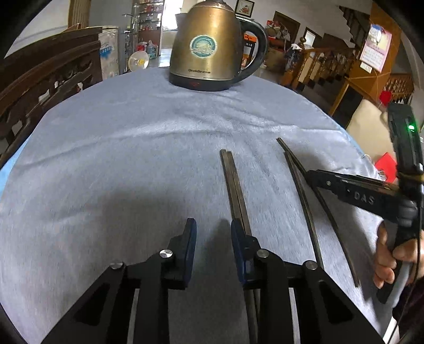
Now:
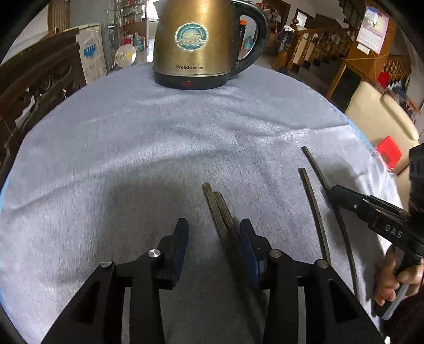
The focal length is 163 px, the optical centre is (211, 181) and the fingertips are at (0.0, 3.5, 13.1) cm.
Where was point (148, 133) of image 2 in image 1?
[162, 115]
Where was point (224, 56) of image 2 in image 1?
[228, 65]
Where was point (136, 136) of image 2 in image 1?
[152, 116]
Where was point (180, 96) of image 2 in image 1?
[190, 93]
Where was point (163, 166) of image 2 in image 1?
[173, 136]
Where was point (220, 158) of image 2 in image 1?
[217, 135]
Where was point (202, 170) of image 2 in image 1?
[203, 141]
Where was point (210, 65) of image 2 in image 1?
[217, 71]
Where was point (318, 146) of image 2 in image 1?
[304, 140]
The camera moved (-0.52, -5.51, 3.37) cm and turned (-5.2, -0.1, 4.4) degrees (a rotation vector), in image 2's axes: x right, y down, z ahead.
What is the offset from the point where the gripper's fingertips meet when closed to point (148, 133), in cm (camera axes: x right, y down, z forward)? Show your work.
In image 1: (162, 115)
Lens distortion: too large to triangulate
Depth by eye ≈ 17.8 cm
Right of the camera ≈ -7.5 cm
Down from the camera ≈ -5.7 cm
Offset = (right, down, depth) - fingertips = (-7.5, -5.7, 17.8) - (0.0, 3.5, 13.1) = (-7.5, -9.2, 4.7) cm
Is that point where the fingertips would close? no
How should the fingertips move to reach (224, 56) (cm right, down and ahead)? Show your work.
In image 1: (228, 65)
Lens distortion: too large to triangulate
Depth by eye ≈ 21.8 cm
Right of the camera ≈ 2.2 cm
Down from the camera ≈ -21.5 cm
Offset = (right, down, depth) - fingertips = (2.2, -21.5, 21.8) - (0.0, 3.5, 13.1) = (2.2, -25.0, 8.7) cm
Is that point where the fingertips would close? no
